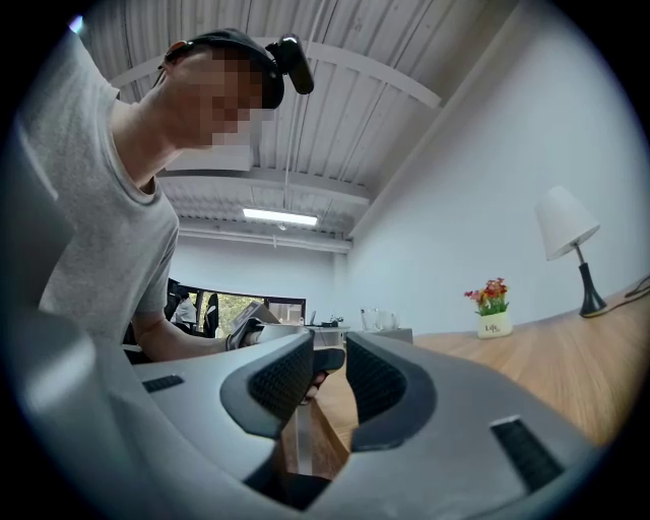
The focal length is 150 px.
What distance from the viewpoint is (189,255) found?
9.795 ft

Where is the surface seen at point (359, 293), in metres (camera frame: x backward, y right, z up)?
(-2.715, 0.583, -0.602)

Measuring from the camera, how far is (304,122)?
4.756 ft

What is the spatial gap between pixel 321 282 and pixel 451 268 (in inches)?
110.65

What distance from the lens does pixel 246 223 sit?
10.183 ft

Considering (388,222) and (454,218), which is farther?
(388,222)

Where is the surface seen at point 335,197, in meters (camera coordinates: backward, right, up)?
(-2.353, 0.141, 1.000)

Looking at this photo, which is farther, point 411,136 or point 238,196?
point 238,196

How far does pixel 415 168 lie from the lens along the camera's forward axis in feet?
4.954

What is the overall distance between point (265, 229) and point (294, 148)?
5.853ft

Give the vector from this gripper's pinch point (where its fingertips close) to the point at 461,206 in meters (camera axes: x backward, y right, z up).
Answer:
(-0.904, 1.144, 0.503)

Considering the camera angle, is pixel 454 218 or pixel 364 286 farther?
pixel 364 286

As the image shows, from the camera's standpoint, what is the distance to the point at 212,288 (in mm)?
2994

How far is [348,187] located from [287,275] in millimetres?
2292

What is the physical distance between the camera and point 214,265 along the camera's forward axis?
10.188ft

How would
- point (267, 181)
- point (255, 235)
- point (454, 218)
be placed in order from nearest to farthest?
1. point (454, 218)
2. point (267, 181)
3. point (255, 235)

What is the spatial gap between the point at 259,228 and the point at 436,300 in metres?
3.255

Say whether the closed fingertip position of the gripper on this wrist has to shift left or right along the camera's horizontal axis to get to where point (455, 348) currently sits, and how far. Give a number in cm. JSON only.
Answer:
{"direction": "right", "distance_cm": 38.7}

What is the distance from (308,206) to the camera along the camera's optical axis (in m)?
2.895

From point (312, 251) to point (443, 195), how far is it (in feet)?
9.740

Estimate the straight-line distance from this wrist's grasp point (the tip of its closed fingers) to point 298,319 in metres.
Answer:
3.674

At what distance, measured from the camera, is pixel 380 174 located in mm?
2069

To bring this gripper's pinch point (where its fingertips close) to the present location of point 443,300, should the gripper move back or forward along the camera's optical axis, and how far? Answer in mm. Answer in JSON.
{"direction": "forward", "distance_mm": 1039}

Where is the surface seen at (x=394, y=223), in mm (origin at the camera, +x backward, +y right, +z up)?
(-1934, 908, 483)

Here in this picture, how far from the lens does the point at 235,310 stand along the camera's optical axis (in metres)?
3.103

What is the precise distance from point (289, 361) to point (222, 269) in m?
3.870

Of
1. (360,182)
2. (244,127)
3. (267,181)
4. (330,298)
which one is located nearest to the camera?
(244,127)
